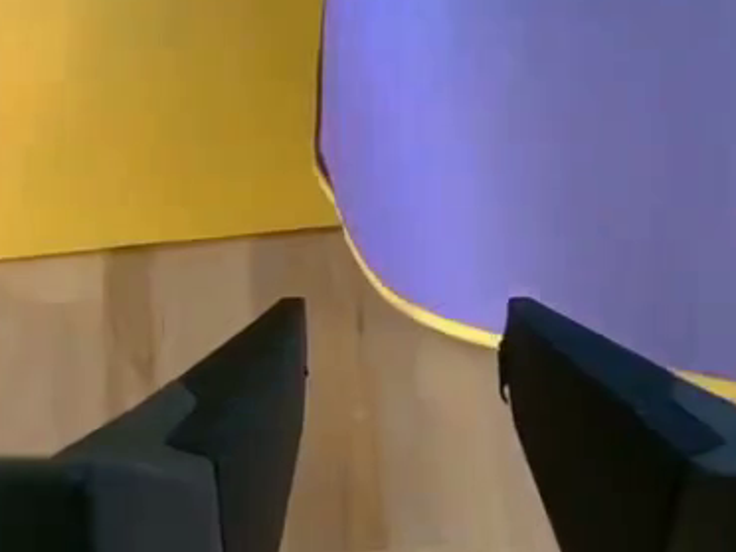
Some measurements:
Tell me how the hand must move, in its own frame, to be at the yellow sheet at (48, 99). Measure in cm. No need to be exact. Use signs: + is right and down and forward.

[-10, -2, 10]

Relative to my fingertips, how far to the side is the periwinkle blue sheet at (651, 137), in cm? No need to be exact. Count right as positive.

6

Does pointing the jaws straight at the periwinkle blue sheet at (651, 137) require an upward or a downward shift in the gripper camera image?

up

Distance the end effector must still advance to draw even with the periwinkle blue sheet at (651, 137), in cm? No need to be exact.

5

